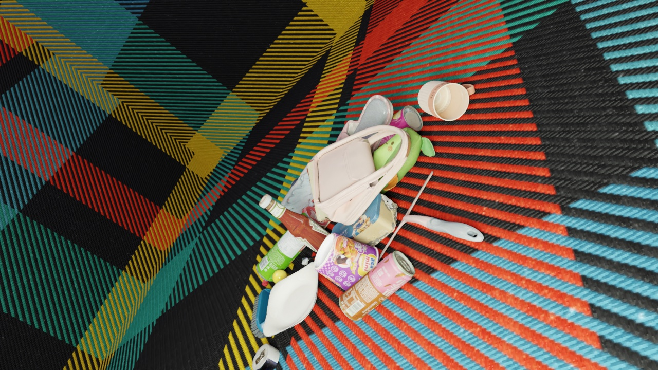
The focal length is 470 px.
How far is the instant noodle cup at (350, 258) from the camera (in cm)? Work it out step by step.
Edge pixels: (323, 240), (368, 272)
True span across the line of sight ≈ 11.1 cm
Span in pixels = sqrt((368 - 323)^2 + (272 - 240)^2) = 55 px
Distance from the camera = focal length * true span / span in pixels = 470 * 11.1 / 55 = 94.9 cm
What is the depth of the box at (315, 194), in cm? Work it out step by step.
Edge pixels: (308, 163), (324, 222)
True span across the line of sight ≈ 15.8 cm
Span in pixels = sqrt((324 - 308)^2 + (222 - 163)^2) = 61 px
Distance from the camera = focal length * true span / span in pixels = 470 * 15.8 / 61 = 121.7 cm
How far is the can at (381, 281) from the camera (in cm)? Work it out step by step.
Edge pixels: (344, 313), (408, 259)
True span across the line of sight ≈ 15.4 cm
Span in pixels = sqrt((408 - 344)^2 + (313 - 259)^2) = 84 px
Distance from the camera = focal length * true span / span in pixels = 470 * 15.4 / 84 = 86.2 cm
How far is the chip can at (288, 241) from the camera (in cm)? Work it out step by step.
Edge pixels: (312, 211), (258, 274)
True span across the line of sight ≈ 22.6 cm
Span in pixels = sqrt((312 - 258)^2 + (274 - 211)^2) = 83 px
Distance from the camera = focal length * true span / span in pixels = 470 * 22.6 / 83 = 128.0 cm
